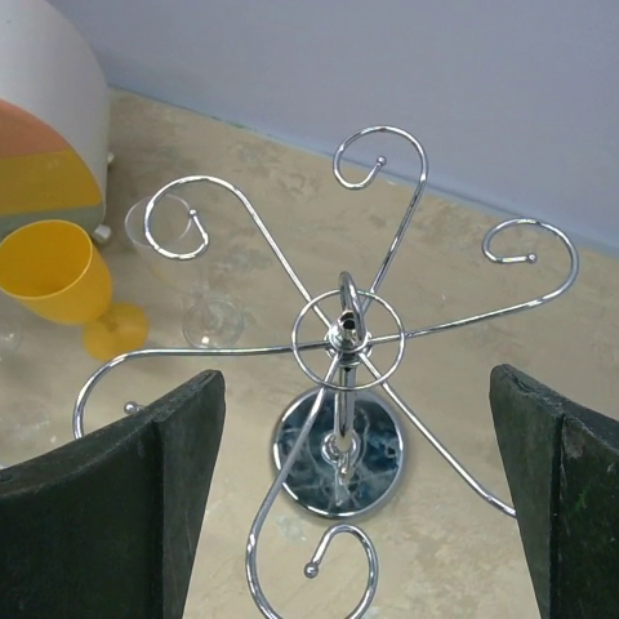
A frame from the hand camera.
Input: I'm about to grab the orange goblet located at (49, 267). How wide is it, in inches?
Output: Around 3.0 in, I'd say.
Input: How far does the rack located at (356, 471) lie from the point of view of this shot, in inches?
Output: The depth is 20.4 in.
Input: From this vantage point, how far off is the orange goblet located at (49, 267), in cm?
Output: Approximately 48.9 cm.
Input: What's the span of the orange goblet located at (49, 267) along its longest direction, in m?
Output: 0.183 m or so.
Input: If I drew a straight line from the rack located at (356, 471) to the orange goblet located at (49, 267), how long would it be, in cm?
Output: My estimate is 36.5 cm.
